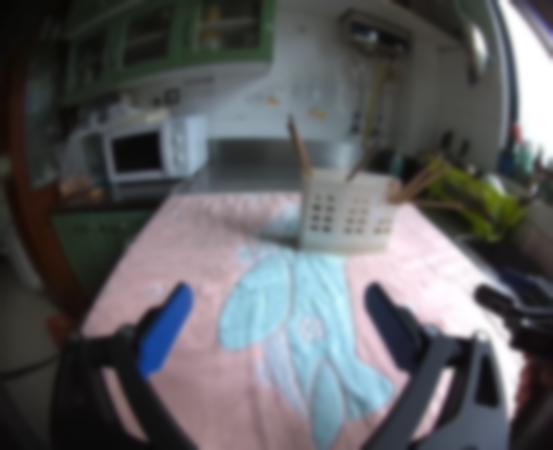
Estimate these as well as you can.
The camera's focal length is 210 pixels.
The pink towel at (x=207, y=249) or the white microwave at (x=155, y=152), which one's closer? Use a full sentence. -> The nearer to the camera, of the white microwave at (x=155, y=152) and the pink towel at (x=207, y=249), is the pink towel.
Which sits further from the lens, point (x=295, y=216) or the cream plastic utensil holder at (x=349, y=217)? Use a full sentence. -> Comparing how far the cream plastic utensil holder at (x=349, y=217) and point (x=295, y=216) are from the camera, the farther is point (x=295, y=216).
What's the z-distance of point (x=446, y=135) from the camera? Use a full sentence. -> Measured from the camera, point (x=446, y=135) is 0.852 meters away.
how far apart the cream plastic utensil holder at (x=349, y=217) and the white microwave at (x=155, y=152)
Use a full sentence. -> The real-world distance between the cream plastic utensil holder at (x=349, y=217) and the white microwave at (x=155, y=152) is approximately 0.748 meters.
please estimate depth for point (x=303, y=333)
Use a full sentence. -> Point (x=303, y=333) has a depth from the camera of 0.244 meters.
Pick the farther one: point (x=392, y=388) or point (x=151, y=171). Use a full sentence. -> From the camera's viewpoint, the farther of point (x=392, y=388) and point (x=151, y=171) is point (x=151, y=171).
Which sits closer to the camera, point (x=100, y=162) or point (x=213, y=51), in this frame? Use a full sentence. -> Comparing how far point (x=100, y=162) and point (x=213, y=51) are from the camera, the nearer is point (x=213, y=51).
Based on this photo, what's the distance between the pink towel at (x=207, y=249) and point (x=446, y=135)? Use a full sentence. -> As the crow flies, the pink towel at (x=207, y=249) to point (x=446, y=135) is 1.309 meters.
